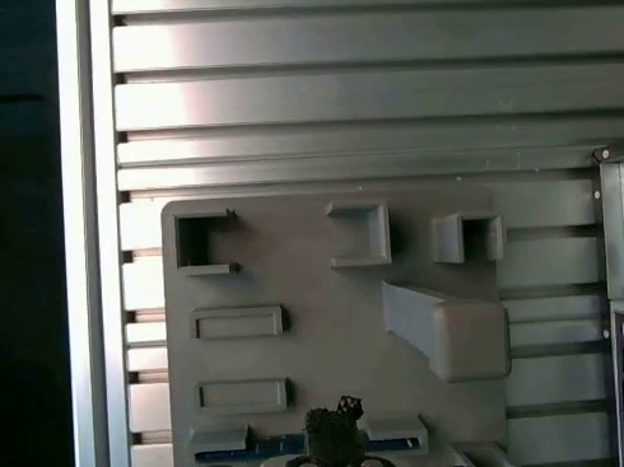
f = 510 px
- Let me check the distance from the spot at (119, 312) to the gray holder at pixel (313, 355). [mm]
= 130
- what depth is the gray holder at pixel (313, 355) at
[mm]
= 325
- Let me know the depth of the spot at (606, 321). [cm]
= 34
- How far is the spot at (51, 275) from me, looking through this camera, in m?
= 1.11
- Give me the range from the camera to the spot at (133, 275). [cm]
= 33
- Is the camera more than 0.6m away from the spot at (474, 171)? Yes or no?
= no
